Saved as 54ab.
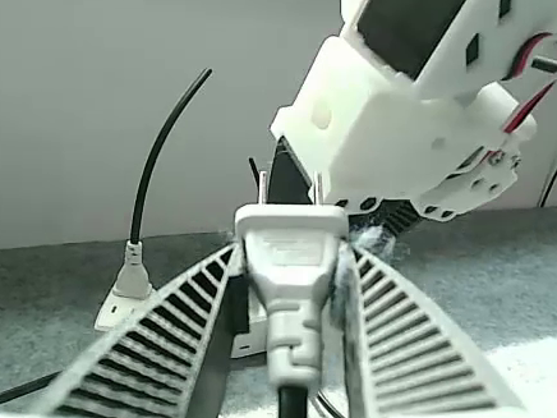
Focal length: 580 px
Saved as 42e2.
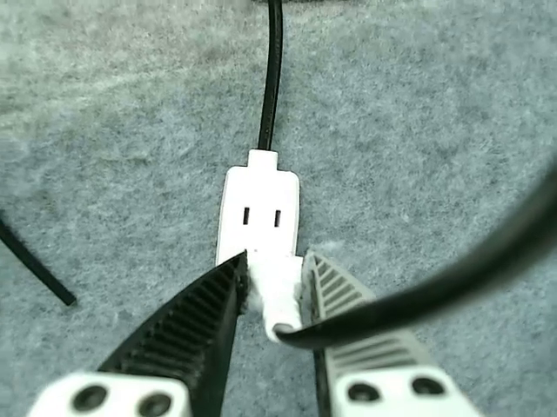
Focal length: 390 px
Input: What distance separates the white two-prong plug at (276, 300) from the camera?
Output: Estimated at 0.118 m.
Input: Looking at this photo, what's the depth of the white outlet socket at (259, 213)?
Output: The depth is 0.149 m.
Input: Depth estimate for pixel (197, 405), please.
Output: Close to 0.076 m.
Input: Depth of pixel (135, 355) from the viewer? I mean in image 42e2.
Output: 0.084 m or so.
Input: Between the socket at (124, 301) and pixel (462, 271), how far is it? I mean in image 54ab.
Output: Around 0.303 m.
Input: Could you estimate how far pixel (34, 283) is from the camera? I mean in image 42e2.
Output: Approximately 0.153 m.
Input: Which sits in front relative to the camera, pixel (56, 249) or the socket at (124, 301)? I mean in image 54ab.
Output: the socket at (124, 301)
